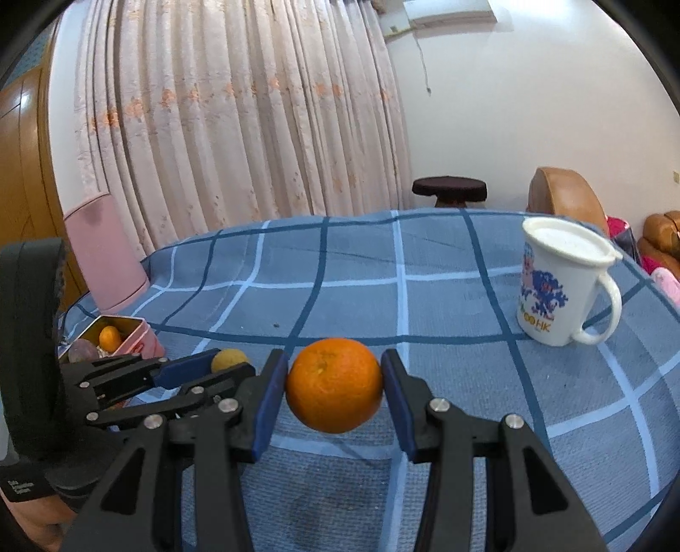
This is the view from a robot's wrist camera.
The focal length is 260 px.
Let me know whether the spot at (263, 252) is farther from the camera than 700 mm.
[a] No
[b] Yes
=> [a]
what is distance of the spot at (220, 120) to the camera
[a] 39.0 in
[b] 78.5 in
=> [a]
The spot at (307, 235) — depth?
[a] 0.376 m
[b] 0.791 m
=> [a]
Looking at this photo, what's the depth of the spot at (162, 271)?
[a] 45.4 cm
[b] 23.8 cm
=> [a]
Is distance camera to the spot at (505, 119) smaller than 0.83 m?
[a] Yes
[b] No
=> [b]
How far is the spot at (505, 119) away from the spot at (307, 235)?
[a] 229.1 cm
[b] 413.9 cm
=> [a]
